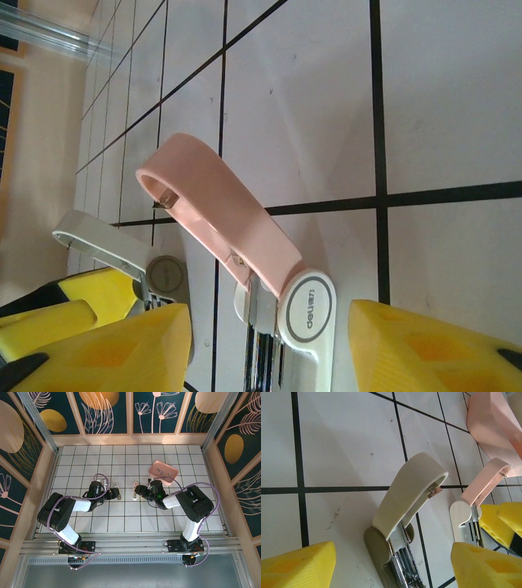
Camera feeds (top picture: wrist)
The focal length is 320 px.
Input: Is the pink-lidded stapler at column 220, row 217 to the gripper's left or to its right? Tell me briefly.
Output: For the pink-lidded stapler at column 220, row 217, it's left.
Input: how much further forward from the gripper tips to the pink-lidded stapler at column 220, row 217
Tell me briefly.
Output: That'd be 0.9 cm.
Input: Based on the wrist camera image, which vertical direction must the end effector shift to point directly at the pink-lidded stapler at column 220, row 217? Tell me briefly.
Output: I'd say up.
